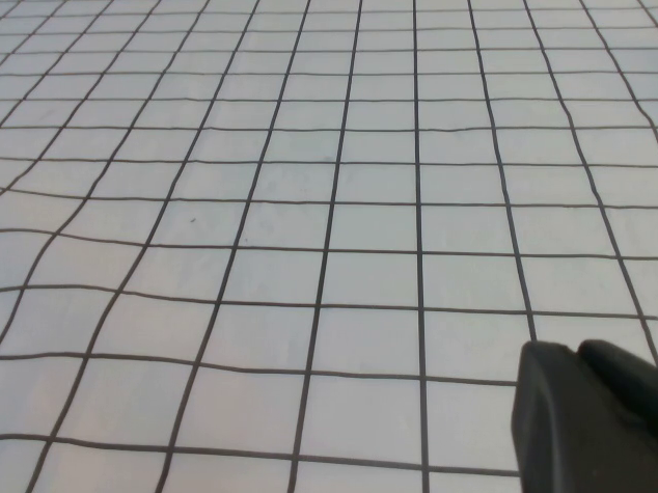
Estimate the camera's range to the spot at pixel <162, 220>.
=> 15.3 in
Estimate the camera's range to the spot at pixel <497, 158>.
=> 16.0 in
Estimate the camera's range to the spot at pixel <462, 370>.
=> 11.1 in
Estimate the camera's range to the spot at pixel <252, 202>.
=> 15.4 in
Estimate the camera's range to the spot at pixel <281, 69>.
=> 20.7 in
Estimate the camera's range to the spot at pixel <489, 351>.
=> 11.3 in
